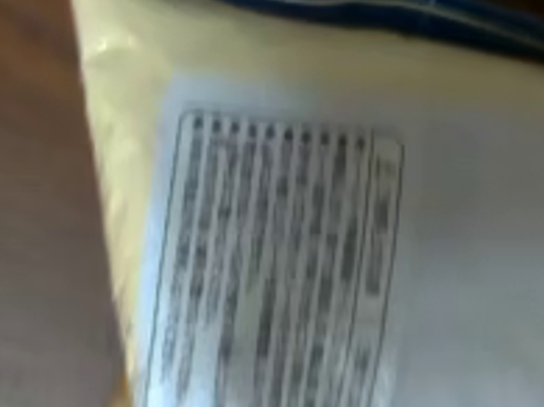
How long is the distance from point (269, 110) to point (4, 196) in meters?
0.071

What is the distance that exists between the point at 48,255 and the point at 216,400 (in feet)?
0.210

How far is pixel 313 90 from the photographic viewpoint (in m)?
0.139

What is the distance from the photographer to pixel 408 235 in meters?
0.142

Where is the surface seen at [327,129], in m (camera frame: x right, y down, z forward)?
(0.008, -0.011, 0.139)

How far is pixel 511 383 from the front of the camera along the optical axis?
0.147 meters

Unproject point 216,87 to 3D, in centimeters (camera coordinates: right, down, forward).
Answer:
(-0.9, -1.7, 13.7)

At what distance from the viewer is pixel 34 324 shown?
0.184 meters

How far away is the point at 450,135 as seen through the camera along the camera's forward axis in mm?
144

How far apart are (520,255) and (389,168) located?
2.6 cm

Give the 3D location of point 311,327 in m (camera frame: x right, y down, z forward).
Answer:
(0.006, 0.019, 0.138)

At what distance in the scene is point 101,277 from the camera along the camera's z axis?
184 millimetres

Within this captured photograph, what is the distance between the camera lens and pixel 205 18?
14.0 cm

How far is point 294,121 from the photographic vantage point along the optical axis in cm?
13.8

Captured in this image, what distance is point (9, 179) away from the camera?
18.2cm

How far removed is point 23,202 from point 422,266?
8.5 centimetres
